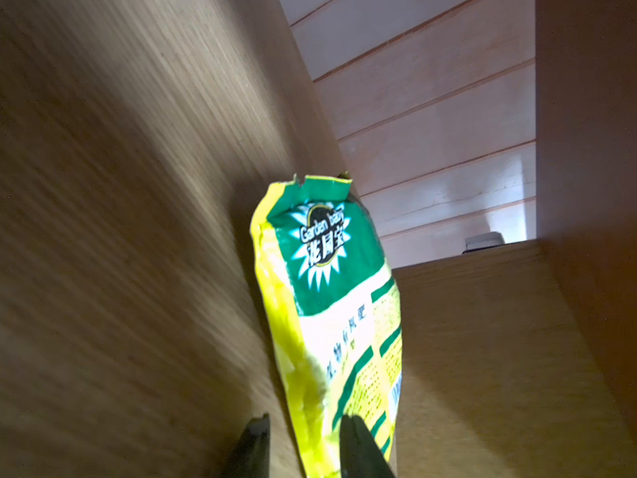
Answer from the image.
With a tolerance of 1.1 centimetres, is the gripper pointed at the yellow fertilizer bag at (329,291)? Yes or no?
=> No.
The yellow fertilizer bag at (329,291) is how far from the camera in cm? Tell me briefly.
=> 11.7 centimetres from the camera.
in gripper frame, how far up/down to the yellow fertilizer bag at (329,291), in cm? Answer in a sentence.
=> The gripper should go 2.2 centimetres up.
